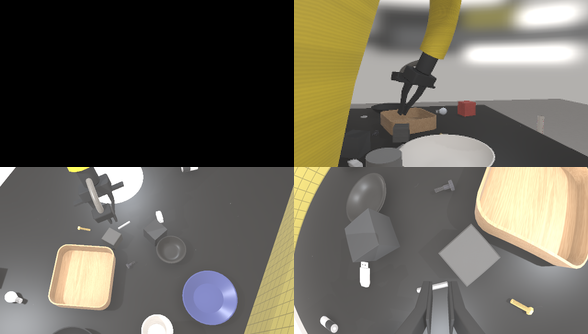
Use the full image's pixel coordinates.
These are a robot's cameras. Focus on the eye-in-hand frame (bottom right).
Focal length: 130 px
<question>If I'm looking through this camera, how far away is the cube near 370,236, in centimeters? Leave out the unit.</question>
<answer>13.2</answer>
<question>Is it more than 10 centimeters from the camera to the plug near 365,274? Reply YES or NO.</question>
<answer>YES</answer>
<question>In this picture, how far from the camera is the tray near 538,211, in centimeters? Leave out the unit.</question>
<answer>13.7</answer>
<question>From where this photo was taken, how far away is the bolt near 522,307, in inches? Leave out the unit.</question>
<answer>5.3</answer>
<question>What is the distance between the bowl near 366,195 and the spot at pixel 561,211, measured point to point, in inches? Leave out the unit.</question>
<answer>12.1</answer>
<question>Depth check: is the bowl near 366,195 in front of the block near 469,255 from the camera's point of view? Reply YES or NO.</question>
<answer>NO</answer>
